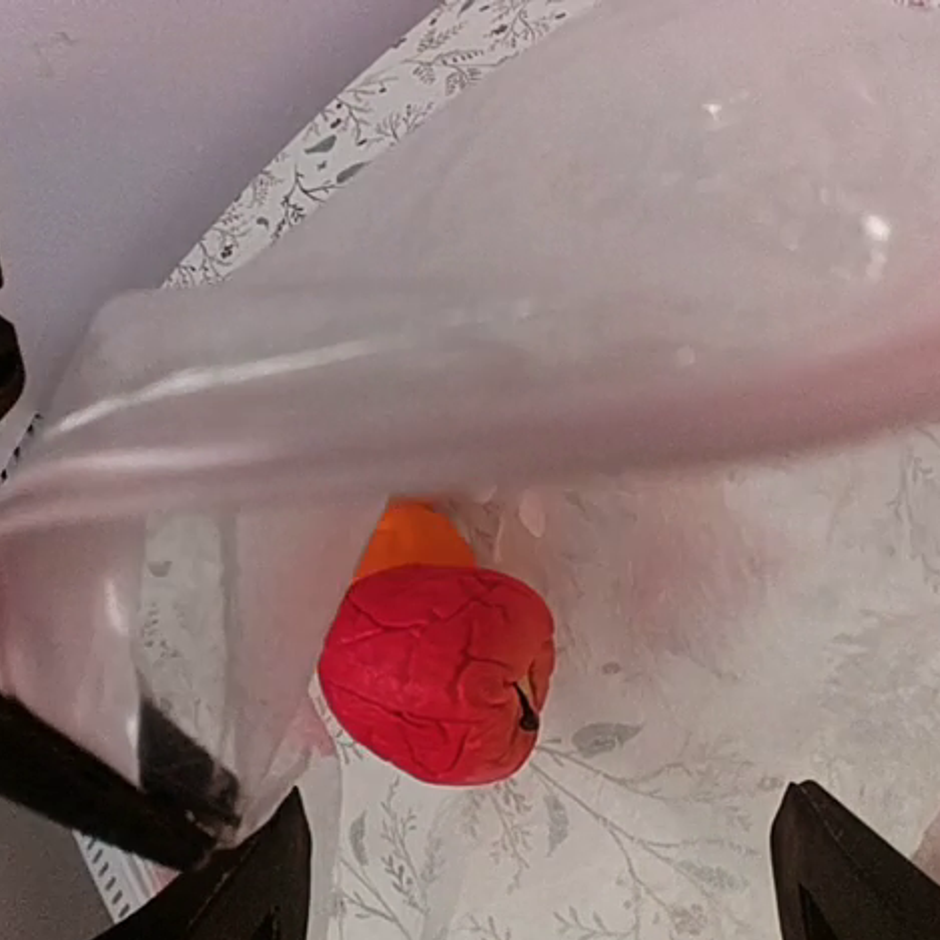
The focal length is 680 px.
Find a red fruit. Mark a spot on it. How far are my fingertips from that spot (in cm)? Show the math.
Where the fingertips would meet: at (540, 826), depth ≈ 9.3 cm
Red fruit: at (433, 672), depth ≈ 16.4 cm
Forward = object depth - fingertip depth = 16.4 - 9.3 = 7.1 cm
Right of the fingertips ≈ -2.6 cm
Down from the fingertips ≈ -0.4 cm
Distance = √(forward² + right² + down²) = √(7.1² + (-2.6)² + (-0.4)²) = 7.6 cm
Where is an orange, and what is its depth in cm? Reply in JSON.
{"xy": [413, 538], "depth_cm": 25.0}
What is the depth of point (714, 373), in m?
0.305
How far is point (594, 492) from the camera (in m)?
0.311
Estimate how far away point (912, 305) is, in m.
0.279
